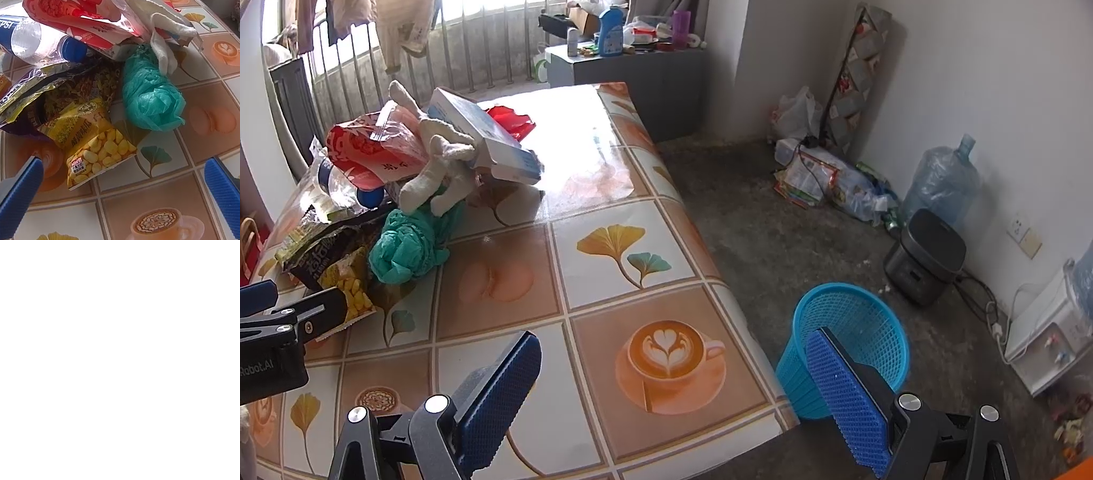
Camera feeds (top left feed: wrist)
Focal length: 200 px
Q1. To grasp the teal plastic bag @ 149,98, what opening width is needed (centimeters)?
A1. 5 cm

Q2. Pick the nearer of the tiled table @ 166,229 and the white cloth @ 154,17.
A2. the tiled table

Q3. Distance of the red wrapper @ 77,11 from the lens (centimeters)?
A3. 20 cm

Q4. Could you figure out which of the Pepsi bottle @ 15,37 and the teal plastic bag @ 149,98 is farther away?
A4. the Pepsi bottle

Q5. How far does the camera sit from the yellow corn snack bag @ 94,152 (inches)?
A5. 6 in

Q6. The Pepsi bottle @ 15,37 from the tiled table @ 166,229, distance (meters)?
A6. 0.28 m

